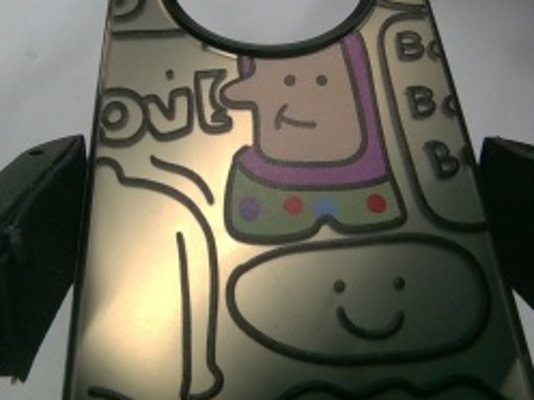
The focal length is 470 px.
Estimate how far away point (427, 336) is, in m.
0.07
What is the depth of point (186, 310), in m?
0.07
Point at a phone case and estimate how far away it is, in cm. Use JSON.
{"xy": [291, 289], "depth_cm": 7.4}
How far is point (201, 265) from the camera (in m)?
0.08
